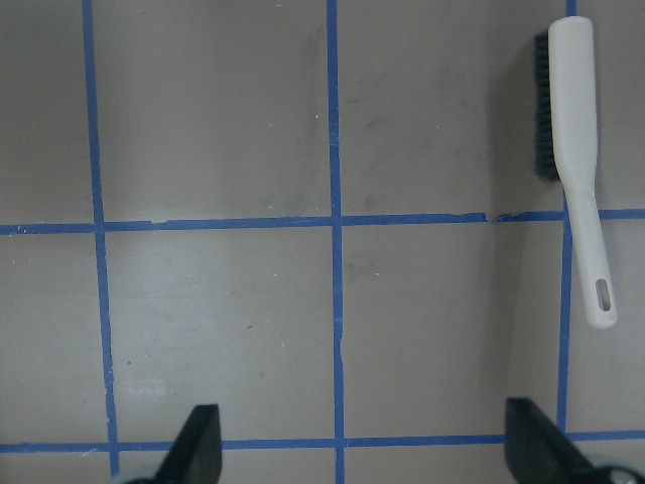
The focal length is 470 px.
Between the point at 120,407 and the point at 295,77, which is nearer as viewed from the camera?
the point at 295,77

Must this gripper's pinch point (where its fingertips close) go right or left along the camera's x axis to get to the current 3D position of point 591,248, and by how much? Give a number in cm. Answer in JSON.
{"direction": "right", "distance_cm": 21.9}

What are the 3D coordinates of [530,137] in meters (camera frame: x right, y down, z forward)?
(0.207, -0.106, 0.468)

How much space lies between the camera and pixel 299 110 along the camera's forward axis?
467 millimetres

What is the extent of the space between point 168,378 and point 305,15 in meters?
0.397

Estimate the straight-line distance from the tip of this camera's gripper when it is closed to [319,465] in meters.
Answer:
0.392

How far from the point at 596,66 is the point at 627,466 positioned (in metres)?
0.425

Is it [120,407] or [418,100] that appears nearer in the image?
[418,100]

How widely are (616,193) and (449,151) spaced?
0.575ft

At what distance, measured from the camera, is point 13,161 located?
0.473m

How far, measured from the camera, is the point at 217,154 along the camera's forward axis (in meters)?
0.472

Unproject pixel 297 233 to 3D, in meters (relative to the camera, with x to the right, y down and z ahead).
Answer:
(-0.027, -0.011, 0.480)

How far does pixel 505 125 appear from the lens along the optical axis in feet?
1.532

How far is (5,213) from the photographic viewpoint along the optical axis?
0.479 metres

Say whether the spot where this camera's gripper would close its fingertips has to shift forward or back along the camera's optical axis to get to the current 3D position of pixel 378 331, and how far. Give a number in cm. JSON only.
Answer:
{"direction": "forward", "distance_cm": 33.0}

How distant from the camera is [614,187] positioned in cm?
47.3

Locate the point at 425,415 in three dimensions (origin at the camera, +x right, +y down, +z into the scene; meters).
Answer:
(0.109, 0.184, 0.500)

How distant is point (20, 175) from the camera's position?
0.475 meters

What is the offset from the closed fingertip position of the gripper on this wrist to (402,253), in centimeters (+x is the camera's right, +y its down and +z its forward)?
(6.9, -4.8, 32.1)

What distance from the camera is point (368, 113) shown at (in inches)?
18.37

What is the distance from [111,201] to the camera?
0.477 meters

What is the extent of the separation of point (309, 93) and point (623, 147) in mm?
319

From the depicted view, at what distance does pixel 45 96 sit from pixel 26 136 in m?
0.045

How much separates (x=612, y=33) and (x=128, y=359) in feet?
1.939
